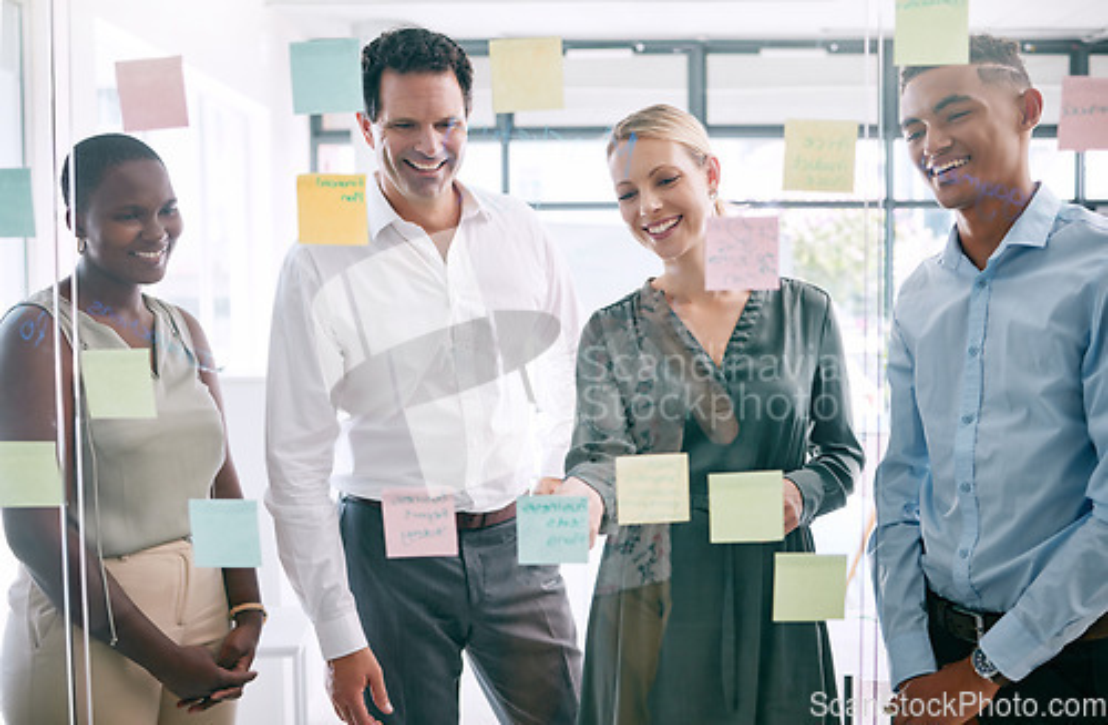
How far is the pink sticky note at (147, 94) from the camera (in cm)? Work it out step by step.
Endpoints: (148, 58), (155, 131)
Actual size ≈ 11.6 cm
Apparent size = √((155 - 148)² + (131 - 58)²) = 73 px
Focal length ≈ 910 px
Distance from the camera = focal length · actual size / apparent size = 910 · 11.6 / 73 = 144.6 cm
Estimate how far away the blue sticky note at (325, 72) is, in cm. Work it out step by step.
Endpoints: (325, 38), (324, 114)
Actual size ≈ 11.9 cm
Apparent size = √((325 - 324)² + (114 - 38)²) = 76 px
Distance from the camera = focal length · actual size / apparent size = 910 · 11.9 / 76 = 142.5 cm
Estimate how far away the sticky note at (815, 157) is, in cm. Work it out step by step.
Endpoints: (783, 156), (856, 156)
Actual size ≈ 11.4 cm
Apparent size = 856 - 783 = 73 px
Distance from the camera = focal length · actual size / apparent size = 910 · 11.4 / 73 = 142.1 cm
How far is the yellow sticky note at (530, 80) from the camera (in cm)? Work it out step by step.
Endpoints: (526, 37), (526, 112)
Actual size ≈ 11.7 cm
Apparent size = 112 - 37 = 75 px
Distance from the camera = focal length · actual size / apparent size = 910 · 11.7 / 75 = 142.0 cm
